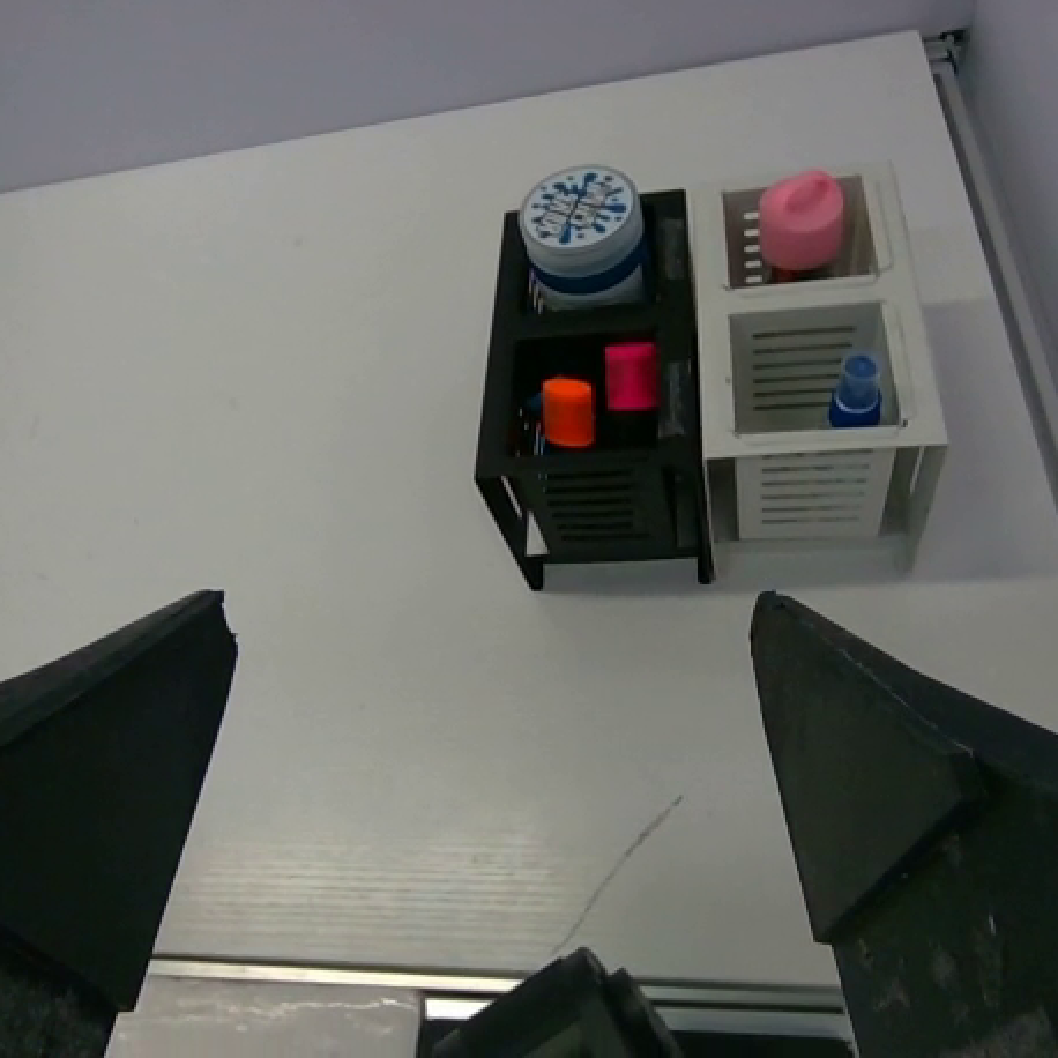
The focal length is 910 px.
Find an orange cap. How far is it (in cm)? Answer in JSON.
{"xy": [567, 398], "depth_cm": 46.0}
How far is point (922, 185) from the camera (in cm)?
64.4
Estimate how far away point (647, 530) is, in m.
0.494
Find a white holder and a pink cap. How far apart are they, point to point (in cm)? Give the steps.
White holder: pixel (798, 481), depth ≈ 43.1 cm
Pink cap: pixel (805, 204), depth ≈ 45.4 cm
Difference across the image ≈ 14.0 cm
Depth difference = 45.4 - 43.1 = 2.3 cm
Straight-line distance = √(difference across the image² + depth difference²) = √(14.0² + 2.3²) = 14.2 cm
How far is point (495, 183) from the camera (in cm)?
75.2
